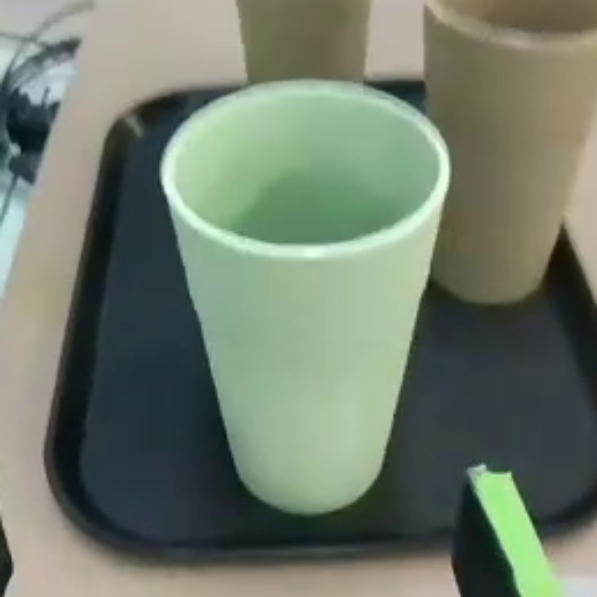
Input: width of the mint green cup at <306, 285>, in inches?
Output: About 2.9 in across.
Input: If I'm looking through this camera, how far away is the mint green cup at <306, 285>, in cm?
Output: Estimated at 22.9 cm.
